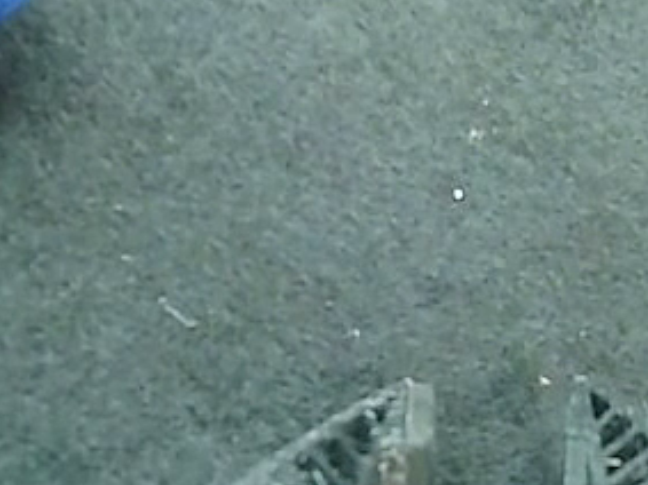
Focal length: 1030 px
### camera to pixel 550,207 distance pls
13.5 cm

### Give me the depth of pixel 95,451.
14.0 cm

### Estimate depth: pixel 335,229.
13.9 cm

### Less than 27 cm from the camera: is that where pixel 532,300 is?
yep

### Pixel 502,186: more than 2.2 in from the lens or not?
yep

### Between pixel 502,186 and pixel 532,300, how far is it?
1.6 cm

